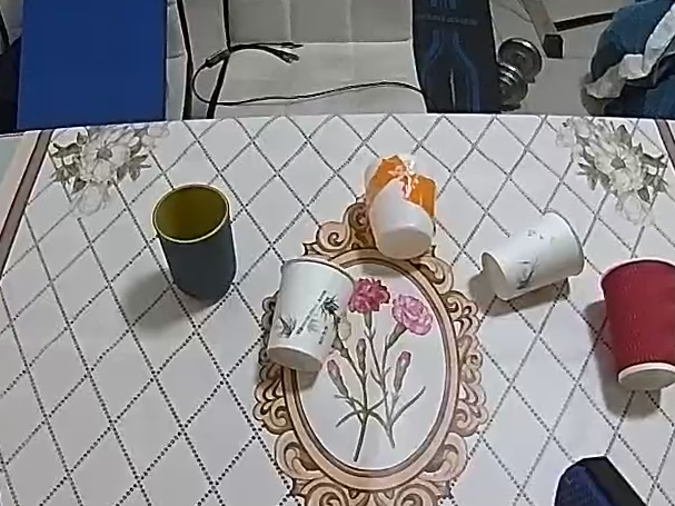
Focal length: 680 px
Suppose someone at the camera is told the white floral cup at x=314, y=291 is leftward of the red paper cup at x=642, y=291. Were they told the truth? -> Yes
Would pushing the white floral cup at x=314, y=291 to the right, as seen from the camera, move it toward the red paper cup at x=642, y=291? -> Yes
With y pointing up, when moving the mouse from the red paper cup at x=642, y=291 to the orange-white cup at x=400, y=196, is the vertical offset positive or negative? -> Positive
Printing this photo line by line beginning at the top, would the orange-white cup at x=400, y=196 start printing later than the white floral cup at x=314, y=291? -> No
